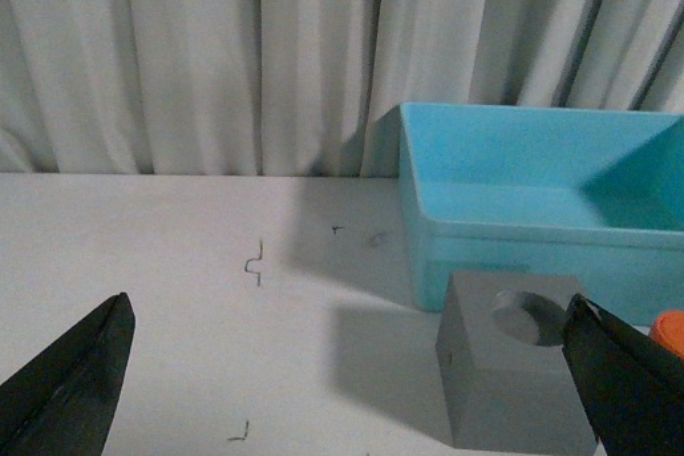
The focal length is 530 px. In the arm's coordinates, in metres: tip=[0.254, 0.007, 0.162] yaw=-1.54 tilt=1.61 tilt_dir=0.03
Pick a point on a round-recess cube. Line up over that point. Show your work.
Round-recess cube: at (514, 376)
Spot straight below the gripper: below the picture
Error right in the picture ≈ 0.129 m
Error up in the picture ≈ 0.144 m
Picture right, in the arm's axes = (cos(yaw), sin(yaw)) = (cos(-1.54), sin(-1.54)) = (0.031, -1.000)
Picture up, in the arm's axes = (-sin(yaw), cos(yaw)) = (1.000, 0.031)
Move = error right * picture right + error up * picture up = 0.129 * (0.031, -1.000) + 0.144 * (1.000, 0.031) = (0.148, -0.125) m
New position = tip + move = (0.254, 0.007) + (0.148, -0.125) = (0.402, -0.118) m
Distance to move = sqrt(0.148^2 + (-0.125)^2) = 0.194 m
Already lined up (within 0.02 m)? 0.194 >= 0.02, so no
